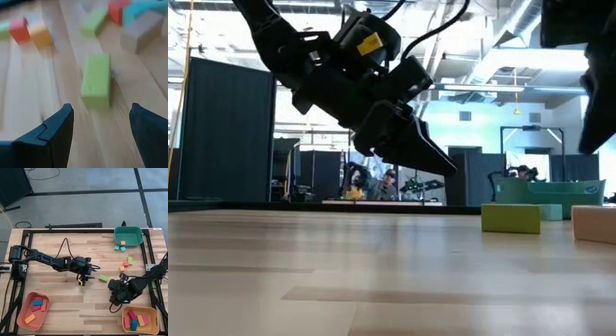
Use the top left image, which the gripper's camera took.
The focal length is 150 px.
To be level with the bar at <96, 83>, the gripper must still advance 59 millimetres.
